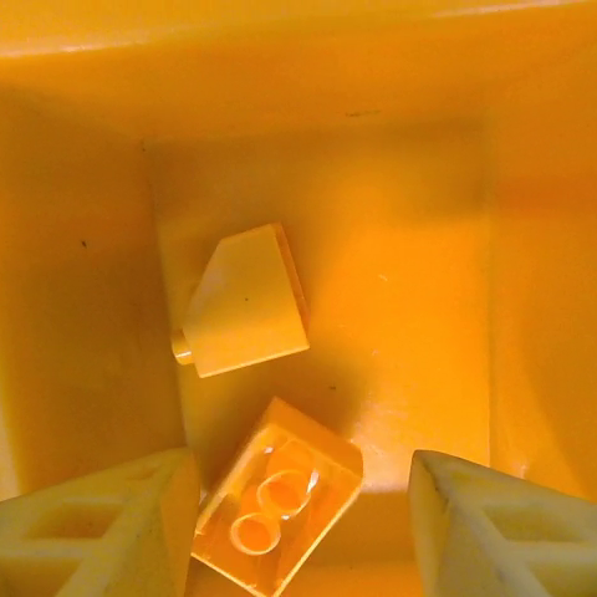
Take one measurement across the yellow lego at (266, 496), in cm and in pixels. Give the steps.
True size ~ 3.2 cm
Endpoints: (229, 471), (324, 535)
Apparent size = sqrt((324 - 229)**2 + (535 - 471)**2) = 115 px
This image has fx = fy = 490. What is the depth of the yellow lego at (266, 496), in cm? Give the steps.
Depth = focal length * true size / apparent size = 490 * 3.2 / 115 = 13.6 cm
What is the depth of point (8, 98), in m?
0.08
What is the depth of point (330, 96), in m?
0.11
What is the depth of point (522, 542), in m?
0.06
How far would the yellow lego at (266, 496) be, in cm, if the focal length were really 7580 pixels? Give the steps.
Depth = focal length * true size / apparent size = 7580 * 3.2 / 115 = 210.9 cm
